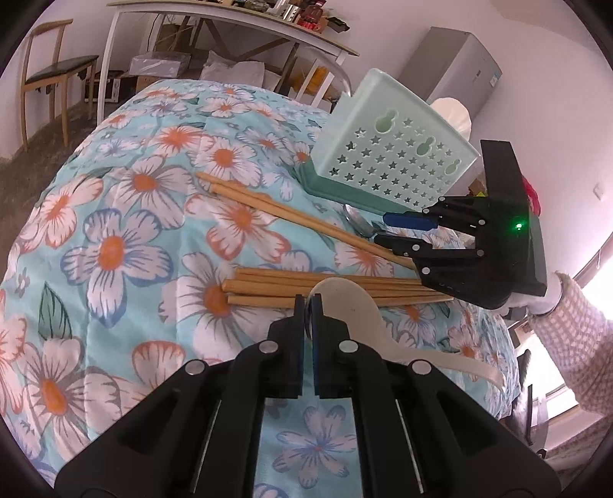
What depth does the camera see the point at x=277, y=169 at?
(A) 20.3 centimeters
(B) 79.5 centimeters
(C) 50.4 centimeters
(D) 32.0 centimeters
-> (A) 20.3 centimeters
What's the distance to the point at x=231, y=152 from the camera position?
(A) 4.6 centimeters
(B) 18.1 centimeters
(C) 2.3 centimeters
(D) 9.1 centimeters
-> (B) 18.1 centimeters
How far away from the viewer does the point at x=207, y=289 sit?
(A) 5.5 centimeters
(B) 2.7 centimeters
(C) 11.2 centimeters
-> (C) 11.2 centimeters
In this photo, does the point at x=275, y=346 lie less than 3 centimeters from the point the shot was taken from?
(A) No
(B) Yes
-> (A) No
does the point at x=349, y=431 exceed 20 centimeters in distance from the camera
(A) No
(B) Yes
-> (A) No
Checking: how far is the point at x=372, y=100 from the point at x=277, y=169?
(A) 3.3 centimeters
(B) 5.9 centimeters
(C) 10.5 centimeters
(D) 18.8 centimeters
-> (C) 10.5 centimeters
